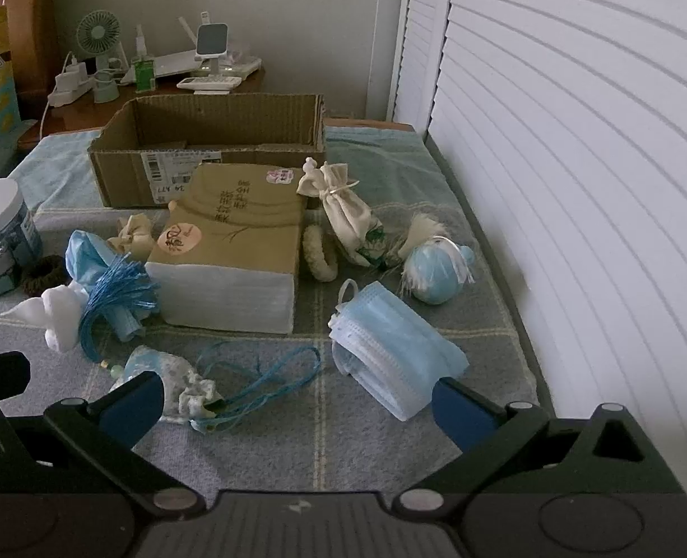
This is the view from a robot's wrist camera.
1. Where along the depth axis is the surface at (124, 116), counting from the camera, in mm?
396 mm
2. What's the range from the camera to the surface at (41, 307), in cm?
22.0 cm
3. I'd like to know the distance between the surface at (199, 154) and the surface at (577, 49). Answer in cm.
31.7 cm
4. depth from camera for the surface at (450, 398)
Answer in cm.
12.0 cm
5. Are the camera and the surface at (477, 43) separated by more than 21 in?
nope
